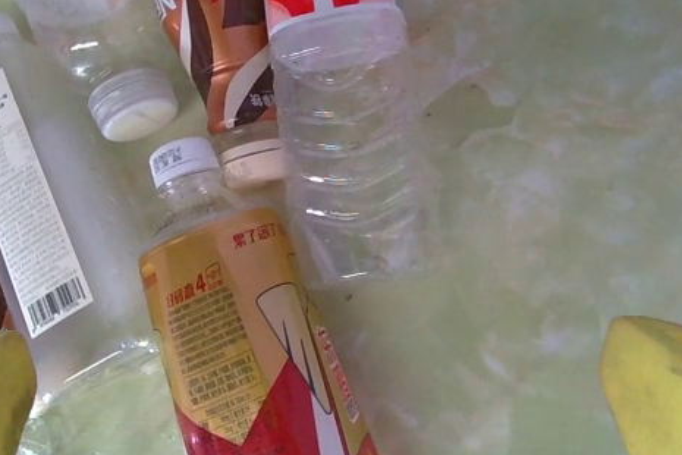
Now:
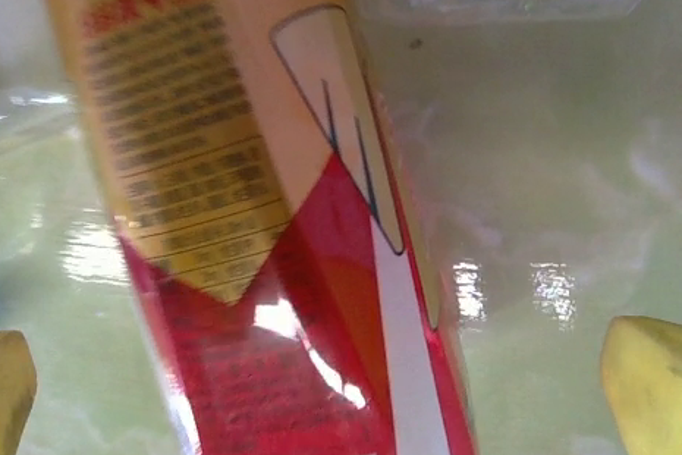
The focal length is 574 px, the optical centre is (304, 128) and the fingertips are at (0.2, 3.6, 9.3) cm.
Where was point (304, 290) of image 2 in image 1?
[276, 433]
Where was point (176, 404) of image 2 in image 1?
out of view
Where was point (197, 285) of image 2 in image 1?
[222, 435]
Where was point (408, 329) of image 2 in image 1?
out of view
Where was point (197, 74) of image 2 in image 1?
[221, 321]
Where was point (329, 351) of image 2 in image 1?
out of view
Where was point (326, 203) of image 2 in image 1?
[285, 384]
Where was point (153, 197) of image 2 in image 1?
[200, 386]
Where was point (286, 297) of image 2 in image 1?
[267, 438]
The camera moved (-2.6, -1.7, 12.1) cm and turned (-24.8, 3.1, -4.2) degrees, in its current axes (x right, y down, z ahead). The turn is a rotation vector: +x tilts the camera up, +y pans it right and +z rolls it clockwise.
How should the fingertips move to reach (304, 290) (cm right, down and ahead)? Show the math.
Match in image 1: (276, 433)
Lens distortion: small
With the camera's turn undone = (276, 433) rotated by (24.8, -3.1, 4.2) degrees = (238, 157)
Parallax in y = 157 - 290 = -133 px
Pixels from centre = 157 - 128 = 29 px
Depth = (focal length · move down - pixels from centre · move ahead) / parallax = (574 · (-1.7) - 29 · 12.1) / (-133) = (-975.8 - 350.9) / (-133) = -1326.7 / (-133) = 10.0 cm
Right of the camera = (x - centre x) · depth / focal length = (304 - 304) · 10.0 / 574 = 0.0 cm
Down from the camera = (y - centre y) · depth / focal length = (290 - 128) · 10.0 / 574 = 2.8 cm
From the fingertips = (right, down, depth) - fingertips = (0.0, 2.8, 10.0) - (0.2, 3.6, 9.3) = (-0.2, -0.8, 0.7) cm
Between the fingers? maybe
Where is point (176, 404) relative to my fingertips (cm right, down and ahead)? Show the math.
Match in image 1: out of view, so can't triangulate
Depth ≈ 11.3 cm
Right of the camera = (x - centre x) · depth / focal length = (176 - 304) · 11.3 / 574 = -2.5 cm
Down from the camera = (y - centre y) · depth / focal length = (404 - 128) · 11.3 / 574 = 5.4 cm
From the fingertips = (right, down, depth) - fingertips = (-2.5, 5.4, 11.3) - (0.2, 3.6, 9.3) = (-2.7, 1.8, 2.0) cm
Between the fingers? no
